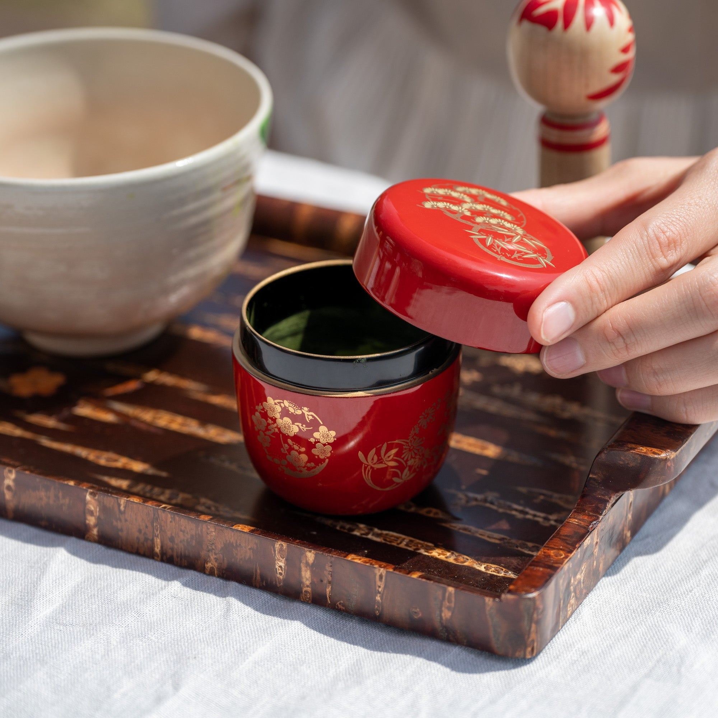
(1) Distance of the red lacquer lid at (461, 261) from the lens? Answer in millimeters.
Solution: 378 millimeters
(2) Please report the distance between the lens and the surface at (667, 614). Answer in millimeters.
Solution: 396 millimeters
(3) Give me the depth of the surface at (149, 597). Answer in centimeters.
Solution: 40.2 centimeters
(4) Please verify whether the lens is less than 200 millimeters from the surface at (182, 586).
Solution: no
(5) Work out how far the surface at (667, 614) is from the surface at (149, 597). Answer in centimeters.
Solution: 16.2 centimeters
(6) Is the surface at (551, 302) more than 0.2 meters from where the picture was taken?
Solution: yes
